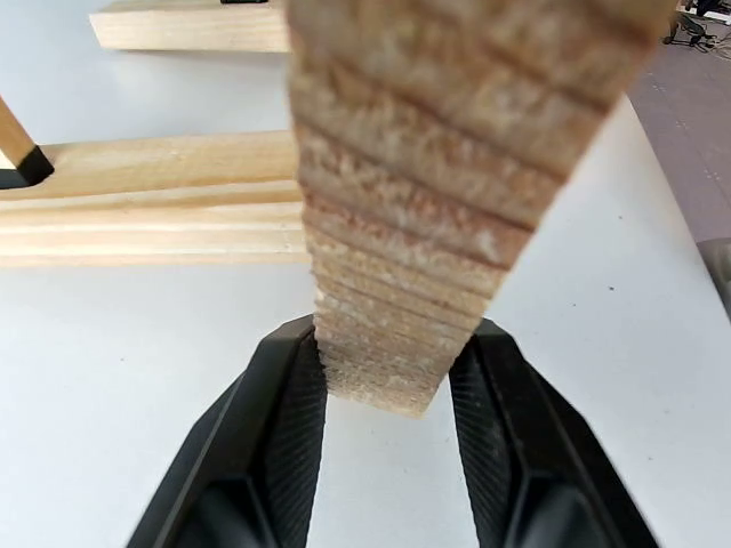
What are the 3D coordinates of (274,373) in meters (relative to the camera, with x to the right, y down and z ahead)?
(-0.019, 0.014, 0.064)

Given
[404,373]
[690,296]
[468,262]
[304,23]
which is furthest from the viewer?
[690,296]

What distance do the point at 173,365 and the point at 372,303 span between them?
0.087 meters

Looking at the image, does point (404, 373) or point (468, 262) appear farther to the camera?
point (404, 373)

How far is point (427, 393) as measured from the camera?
8.5cm

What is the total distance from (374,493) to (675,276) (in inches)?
6.08

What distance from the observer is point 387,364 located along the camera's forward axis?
76 mm

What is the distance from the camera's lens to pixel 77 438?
0.339 ft

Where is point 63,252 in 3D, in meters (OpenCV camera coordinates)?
(-0.119, -0.016, 0.131)

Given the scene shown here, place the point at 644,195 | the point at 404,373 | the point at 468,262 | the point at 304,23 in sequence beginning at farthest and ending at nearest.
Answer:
1. the point at 644,195
2. the point at 404,373
3. the point at 468,262
4. the point at 304,23

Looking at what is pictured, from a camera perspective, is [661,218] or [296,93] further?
[661,218]

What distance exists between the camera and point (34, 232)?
12.9 cm

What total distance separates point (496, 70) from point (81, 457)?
137mm

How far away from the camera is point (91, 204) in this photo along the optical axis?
0.128m

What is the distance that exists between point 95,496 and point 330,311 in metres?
0.092

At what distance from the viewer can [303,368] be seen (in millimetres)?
69

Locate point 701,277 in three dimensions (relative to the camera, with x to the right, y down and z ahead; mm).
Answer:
(142, -8, 149)

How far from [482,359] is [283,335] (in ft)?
0.134

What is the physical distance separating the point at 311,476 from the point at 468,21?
0.077 metres

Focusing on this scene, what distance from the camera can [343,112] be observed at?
4.0 centimetres

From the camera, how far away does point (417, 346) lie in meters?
0.069

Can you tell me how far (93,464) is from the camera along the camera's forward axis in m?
0.100

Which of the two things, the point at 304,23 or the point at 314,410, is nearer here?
the point at 304,23
